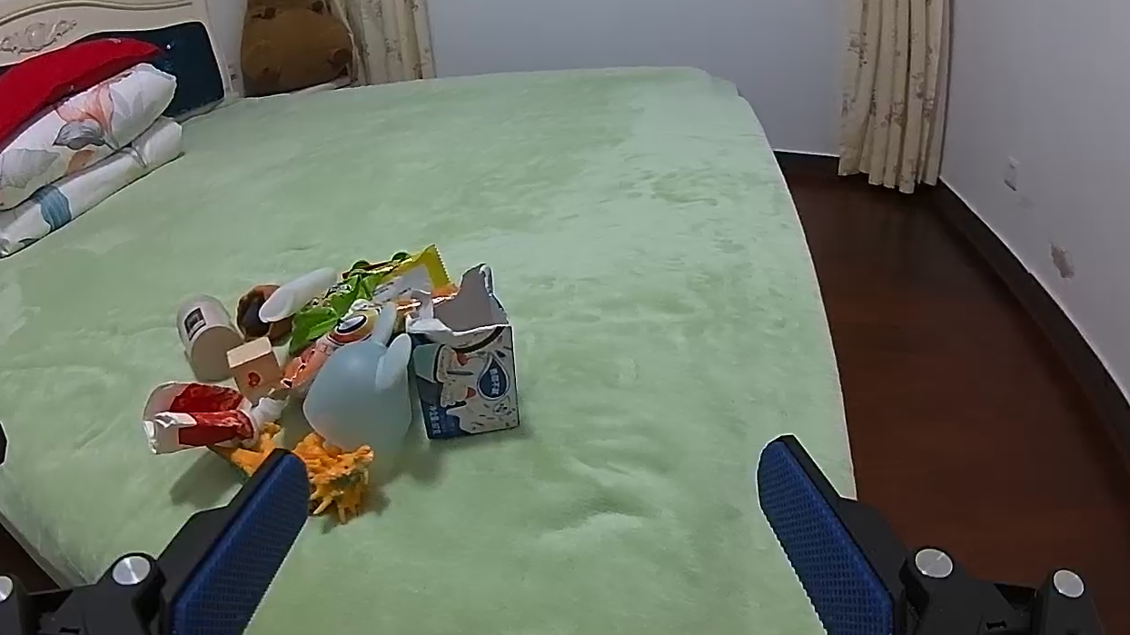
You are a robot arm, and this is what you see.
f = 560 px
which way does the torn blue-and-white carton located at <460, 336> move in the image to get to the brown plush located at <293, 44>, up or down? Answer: Up.
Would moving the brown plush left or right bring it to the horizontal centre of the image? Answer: Right.
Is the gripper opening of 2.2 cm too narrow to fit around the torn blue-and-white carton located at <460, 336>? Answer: Yes.
